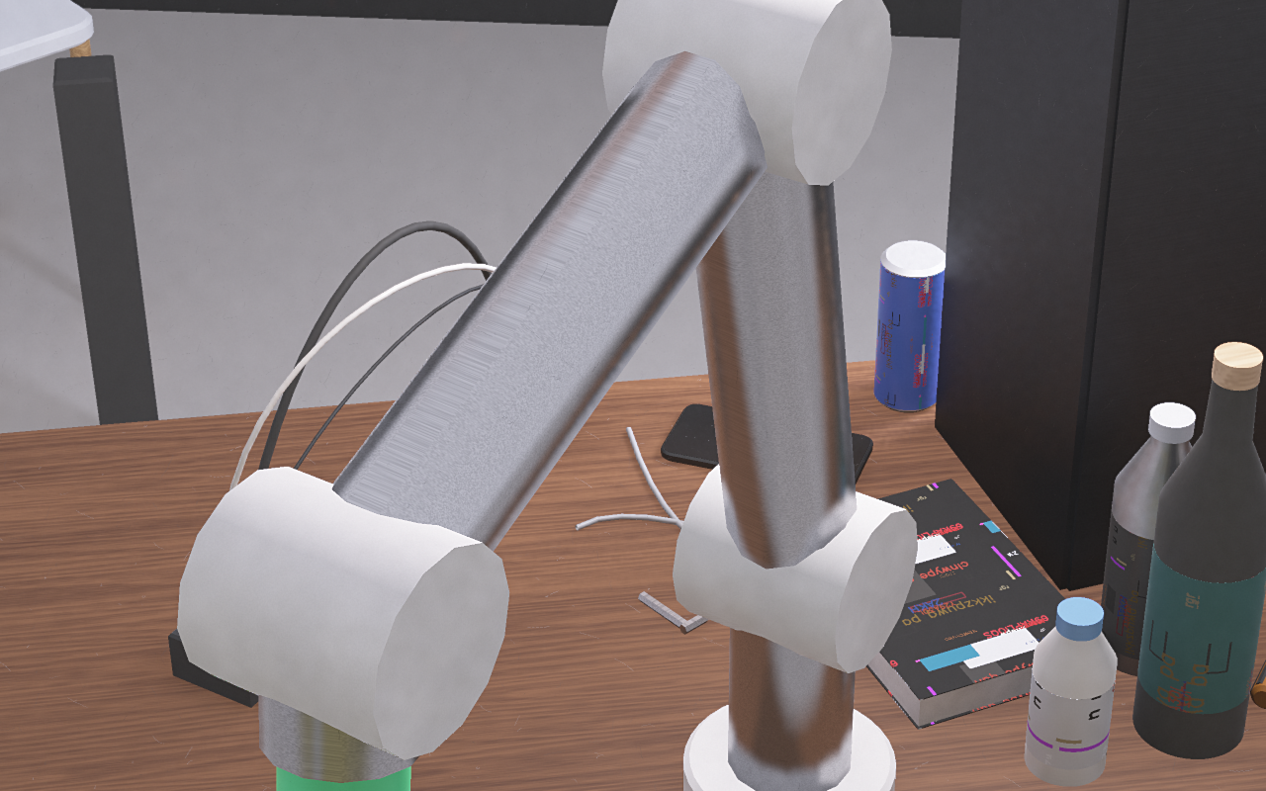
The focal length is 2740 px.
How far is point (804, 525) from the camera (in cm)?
164.3
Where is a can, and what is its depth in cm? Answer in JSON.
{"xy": [909, 325], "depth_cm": 216.0}
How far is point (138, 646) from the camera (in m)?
1.97
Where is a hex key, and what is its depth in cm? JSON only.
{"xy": [672, 615], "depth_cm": 198.1}
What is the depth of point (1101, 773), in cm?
184.5
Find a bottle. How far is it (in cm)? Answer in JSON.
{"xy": [1071, 697], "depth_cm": 179.4}
